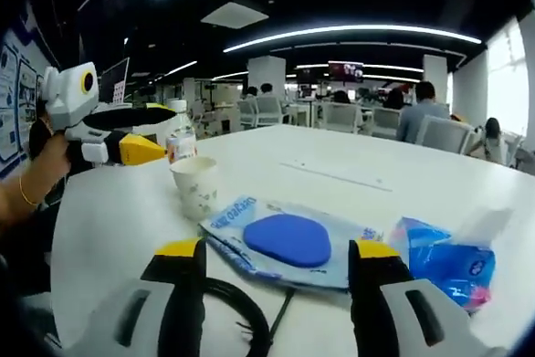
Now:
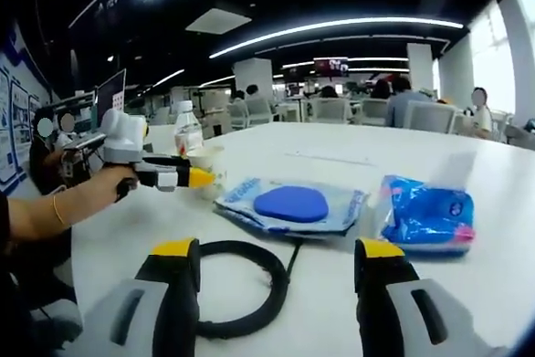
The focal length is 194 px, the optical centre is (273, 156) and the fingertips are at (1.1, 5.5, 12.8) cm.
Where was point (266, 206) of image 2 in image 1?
[257, 240]
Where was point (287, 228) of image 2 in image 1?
[278, 276]
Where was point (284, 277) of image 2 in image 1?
[267, 336]
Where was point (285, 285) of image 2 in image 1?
[266, 347]
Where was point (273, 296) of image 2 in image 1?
out of view
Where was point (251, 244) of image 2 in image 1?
[234, 286]
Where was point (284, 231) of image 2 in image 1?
[274, 278]
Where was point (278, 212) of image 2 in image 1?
[271, 249]
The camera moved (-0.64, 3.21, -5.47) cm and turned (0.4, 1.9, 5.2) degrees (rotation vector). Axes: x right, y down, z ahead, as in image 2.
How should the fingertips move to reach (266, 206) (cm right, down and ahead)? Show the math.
Match in image 1: (257, 240)
Lens distortion: too large to triangulate
Estimated depth: about 27.2 cm
Right of the camera: about -1.0 cm
Down from the camera: about 7.2 cm
Offset = (right, down, depth) - fingertips = (-1.0, 7.2, 27.2) - (1.1, 5.5, 12.8) = (-2.1, 1.7, 14.4) cm
Would the fingertips close on that exact spot? no
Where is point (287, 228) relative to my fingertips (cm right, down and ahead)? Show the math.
Match in image 1: (278, 276)
Lens distortion: too large to triangulate
Estimated depth: about 21.4 cm
Right of the camera: about 1.6 cm
Down from the camera: about 8.4 cm
Offset = (right, down, depth) - fingertips = (1.6, 8.4, 21.4) - (1.1, 5.5, 12.8) = (0.5, 2.9, 8.6) cm
Would the fingertips close on that exact spot? no
